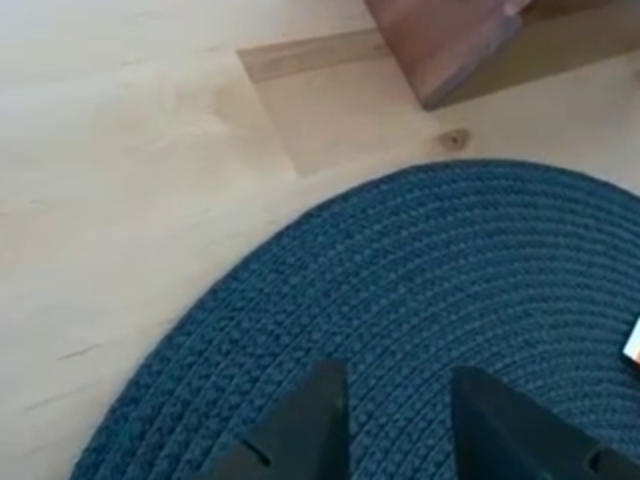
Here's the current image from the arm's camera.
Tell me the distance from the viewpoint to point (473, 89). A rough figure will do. About 23 centimeters.
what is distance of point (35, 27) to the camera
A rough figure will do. About 17 centimeters.
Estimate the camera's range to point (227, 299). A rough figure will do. About 17 centimeters.
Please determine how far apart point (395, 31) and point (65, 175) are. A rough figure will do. About 12 centimeters.
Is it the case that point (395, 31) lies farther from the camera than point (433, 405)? Yes.
